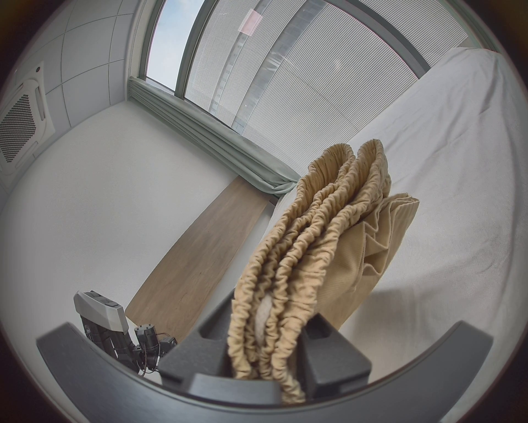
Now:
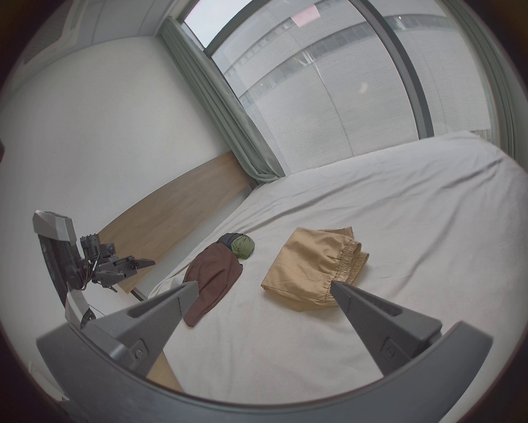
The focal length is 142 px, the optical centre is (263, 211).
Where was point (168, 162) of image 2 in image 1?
[181, 210]
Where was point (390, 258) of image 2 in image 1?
[481, 234]
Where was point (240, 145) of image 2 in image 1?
[246, 167]
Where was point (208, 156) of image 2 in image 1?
[218, 189]
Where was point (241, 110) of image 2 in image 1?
[232, 132]
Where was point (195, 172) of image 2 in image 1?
[211, 209]
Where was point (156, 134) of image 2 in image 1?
[160, 187]
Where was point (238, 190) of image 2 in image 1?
[260, 211]
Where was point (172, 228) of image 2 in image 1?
[203, 274]
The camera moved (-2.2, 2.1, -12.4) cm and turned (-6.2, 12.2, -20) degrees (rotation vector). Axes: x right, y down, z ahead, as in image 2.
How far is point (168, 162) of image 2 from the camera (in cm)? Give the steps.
Same point in image 1: (181, 210)
Lens distortion: too large to triangulate
Estimated depth ≈ 96.2 cm
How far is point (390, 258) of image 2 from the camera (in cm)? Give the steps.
Same point in image 1: (481, 234)
Lens distortion: too large to triangulate
Estimated depth ≈ 25.8 cm
